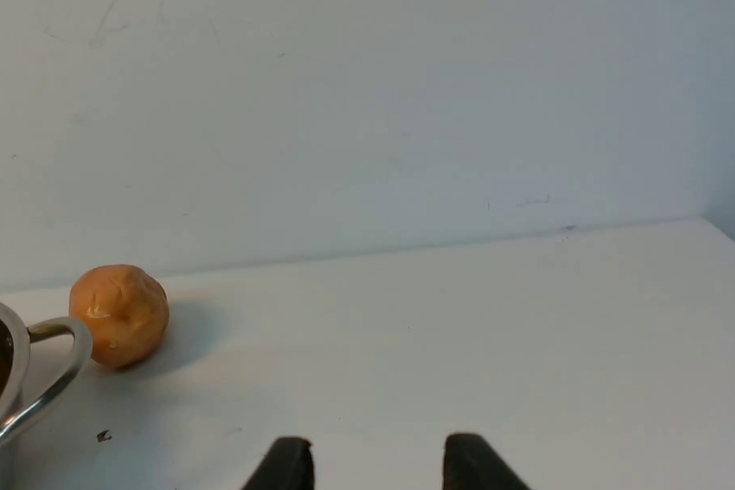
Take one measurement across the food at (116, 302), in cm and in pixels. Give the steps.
Physical size ≈ 6.9 cm
Endpoints: (98, 267), (145, 357)
Apparent size = √((145 − 98)² + (357 − 267)²) = 102 px
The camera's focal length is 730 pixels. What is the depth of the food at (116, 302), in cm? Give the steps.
Depth = focal length × physical size ÷ apparent size = 730 × 6.9 ÷ 102 = 49.4 cm
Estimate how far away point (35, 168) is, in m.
0.573
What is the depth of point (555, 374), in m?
0.436
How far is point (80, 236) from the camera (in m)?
0.605
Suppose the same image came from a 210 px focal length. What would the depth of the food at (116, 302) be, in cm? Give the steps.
Depth = focal length × physical size ÷ apparent size = 210 × 6.9 ÷ 102 = 14.2 cm
